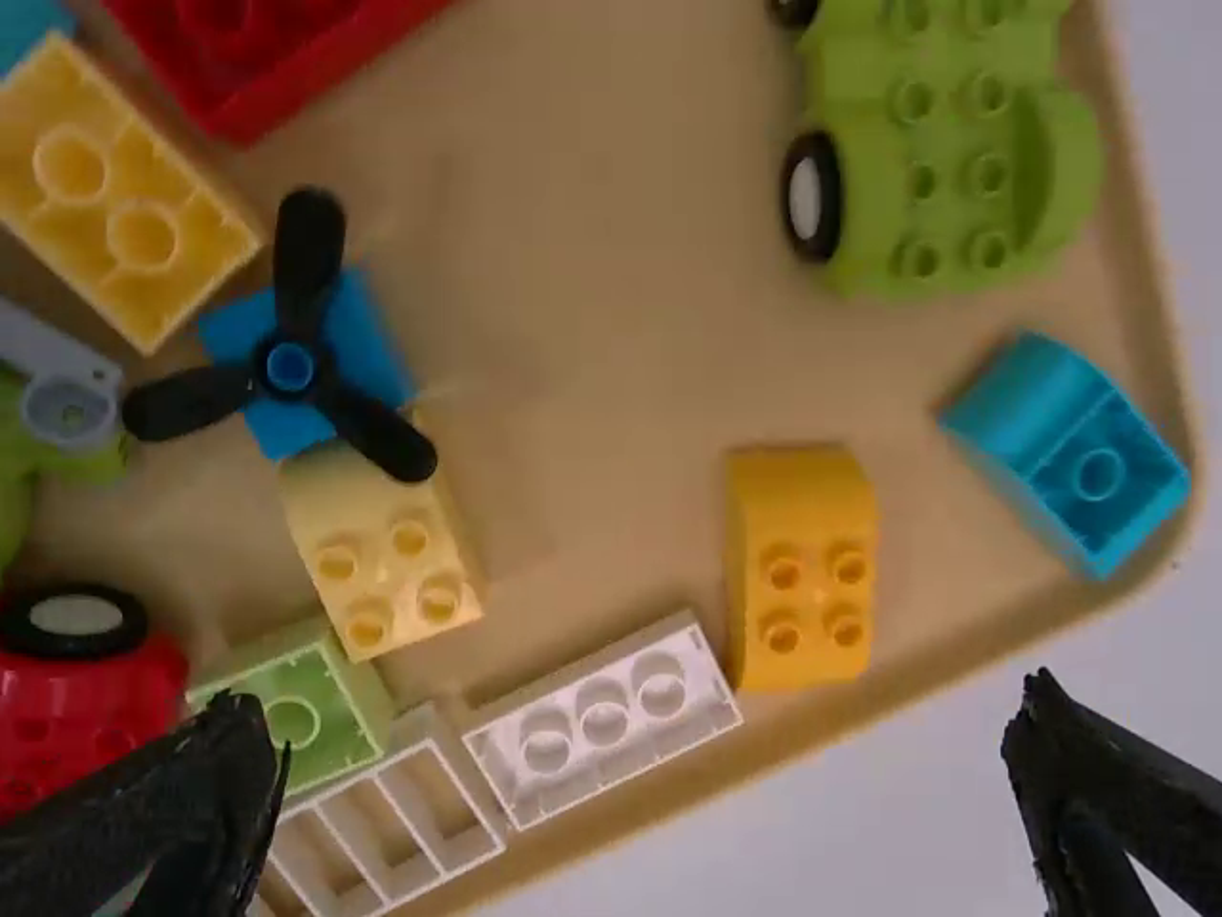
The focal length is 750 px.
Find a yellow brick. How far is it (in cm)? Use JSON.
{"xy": [100, 195], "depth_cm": 14.3}
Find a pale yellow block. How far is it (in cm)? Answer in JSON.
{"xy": [379, 543], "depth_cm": 16.6}
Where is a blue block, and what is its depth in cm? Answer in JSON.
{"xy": [1045, 425], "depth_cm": 17.9}
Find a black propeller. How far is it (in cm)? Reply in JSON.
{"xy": [291, 367], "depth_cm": 15.1}
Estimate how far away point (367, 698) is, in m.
0.176
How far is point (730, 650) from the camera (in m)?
0.197
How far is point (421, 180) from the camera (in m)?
0.168
